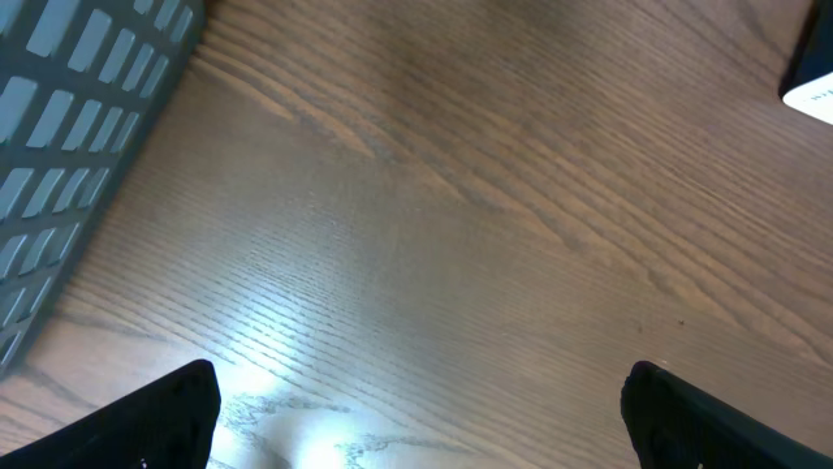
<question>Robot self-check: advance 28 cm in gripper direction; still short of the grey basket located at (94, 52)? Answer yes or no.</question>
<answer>no</answer>
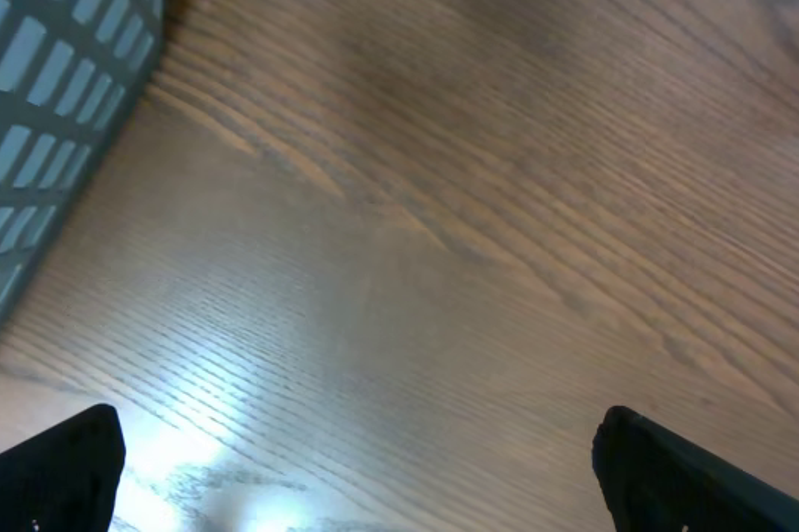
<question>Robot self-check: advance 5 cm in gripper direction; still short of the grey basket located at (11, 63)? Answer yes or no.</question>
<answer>yes</answer>
